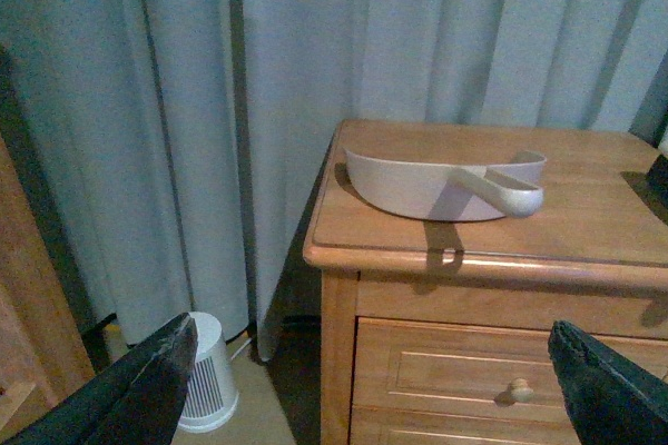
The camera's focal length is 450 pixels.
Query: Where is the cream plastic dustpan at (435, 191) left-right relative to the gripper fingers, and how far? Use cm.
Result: I'd say 9.1cm to the right.
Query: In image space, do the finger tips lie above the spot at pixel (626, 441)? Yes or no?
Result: Yes.
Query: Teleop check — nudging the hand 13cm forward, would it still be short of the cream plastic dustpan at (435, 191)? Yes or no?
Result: Yes
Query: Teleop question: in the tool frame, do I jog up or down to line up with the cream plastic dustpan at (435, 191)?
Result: Move the gripper down.
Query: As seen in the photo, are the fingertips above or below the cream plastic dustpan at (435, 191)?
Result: The fingertips appear below the cream plastic dustpan at (435, 191) in the photo.
